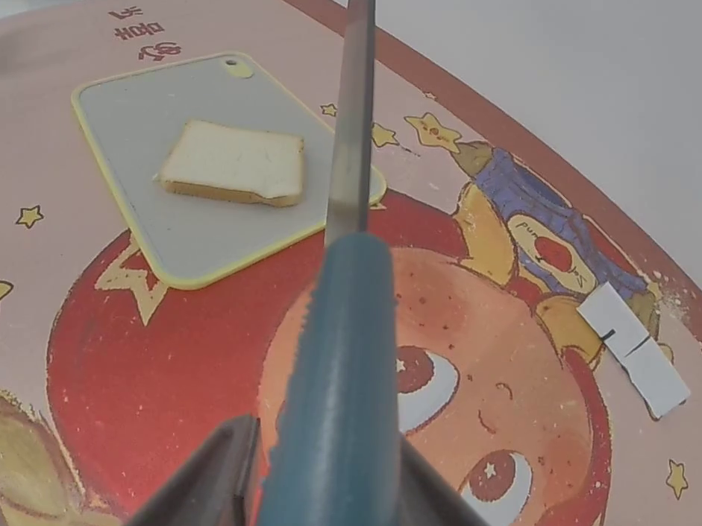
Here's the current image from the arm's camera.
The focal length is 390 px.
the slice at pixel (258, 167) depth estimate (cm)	29
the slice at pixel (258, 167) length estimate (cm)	10
